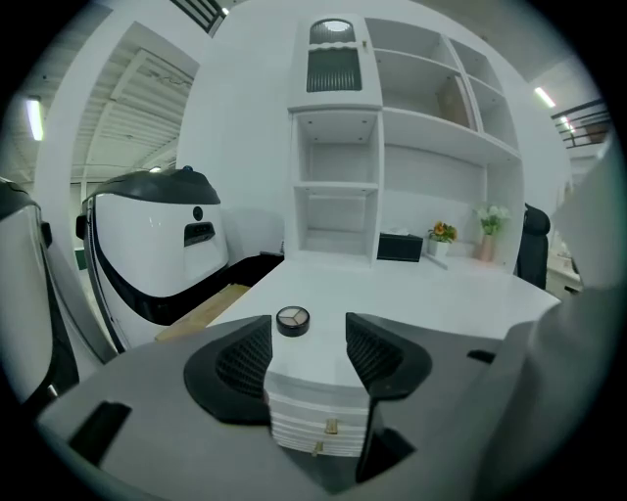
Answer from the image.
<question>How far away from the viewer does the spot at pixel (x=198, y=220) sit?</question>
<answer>18 inches</answer>
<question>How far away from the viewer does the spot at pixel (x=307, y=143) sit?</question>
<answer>21 inches</answer>
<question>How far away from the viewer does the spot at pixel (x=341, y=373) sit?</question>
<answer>5 inches</answer>
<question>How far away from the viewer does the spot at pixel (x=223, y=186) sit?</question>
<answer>29 inches</answer>
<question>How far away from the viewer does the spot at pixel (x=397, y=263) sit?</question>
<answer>19 inches</answer>
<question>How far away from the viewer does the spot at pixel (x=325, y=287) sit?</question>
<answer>13 inches</answer>
